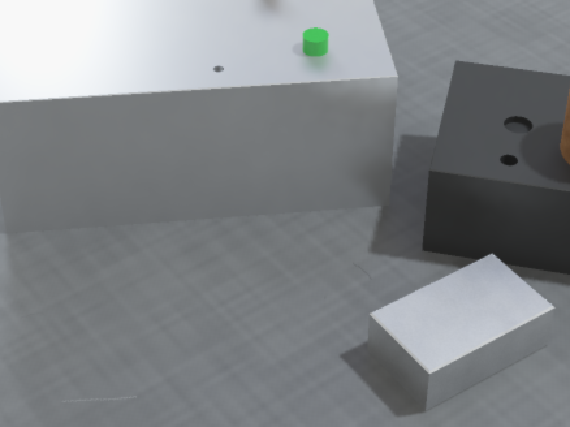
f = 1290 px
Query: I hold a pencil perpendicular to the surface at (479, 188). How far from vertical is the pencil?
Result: About 90°
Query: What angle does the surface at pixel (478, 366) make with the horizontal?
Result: About 90°
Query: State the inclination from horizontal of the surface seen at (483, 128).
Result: About 0°
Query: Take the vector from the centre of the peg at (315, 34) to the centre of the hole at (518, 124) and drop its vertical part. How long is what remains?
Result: About 0.10 metres
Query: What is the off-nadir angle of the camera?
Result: About 49°
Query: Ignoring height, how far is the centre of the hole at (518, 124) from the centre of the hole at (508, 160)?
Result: About 0.03 metres
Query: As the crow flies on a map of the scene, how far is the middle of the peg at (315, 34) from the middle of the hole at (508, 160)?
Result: About 0.10 metres
